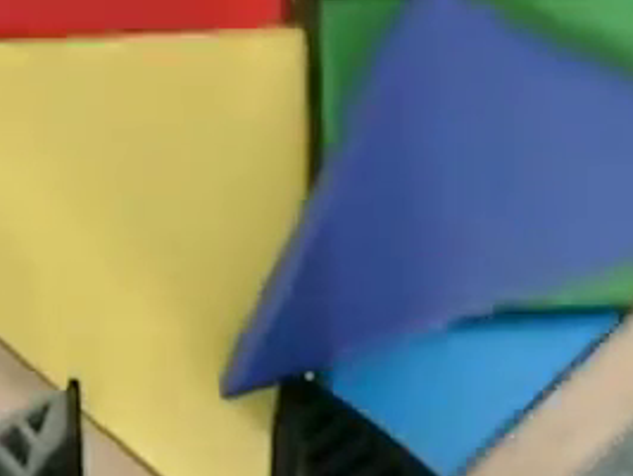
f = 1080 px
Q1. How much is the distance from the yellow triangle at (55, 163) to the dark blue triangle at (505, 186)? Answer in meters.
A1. I'd say 0.05 m.

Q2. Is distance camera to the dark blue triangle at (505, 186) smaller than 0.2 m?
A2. yes

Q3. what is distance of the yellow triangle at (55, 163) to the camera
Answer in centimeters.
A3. I'd estimate 11 cm.

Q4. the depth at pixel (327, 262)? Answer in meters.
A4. Roughly 0.11 m from the viewpoint.

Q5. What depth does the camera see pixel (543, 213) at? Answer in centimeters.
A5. About 11 cm from the camera.

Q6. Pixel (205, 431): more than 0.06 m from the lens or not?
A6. yes

